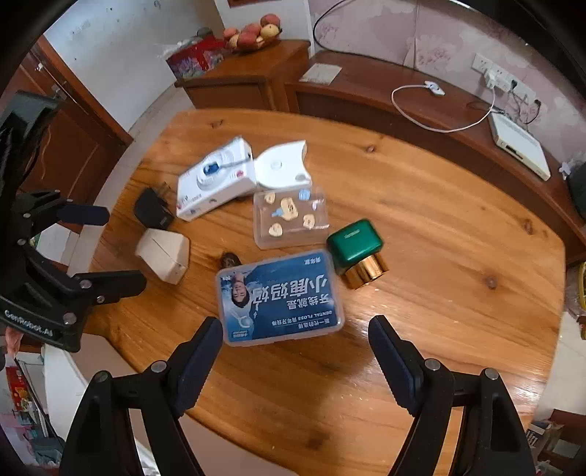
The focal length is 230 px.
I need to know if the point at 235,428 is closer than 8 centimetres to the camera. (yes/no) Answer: no
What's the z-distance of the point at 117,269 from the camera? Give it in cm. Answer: 21.7
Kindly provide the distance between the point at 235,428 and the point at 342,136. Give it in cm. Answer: 31.4
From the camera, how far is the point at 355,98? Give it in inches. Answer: 24.9
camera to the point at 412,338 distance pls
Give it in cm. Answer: 16.1
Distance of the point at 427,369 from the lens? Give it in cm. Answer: 7.0
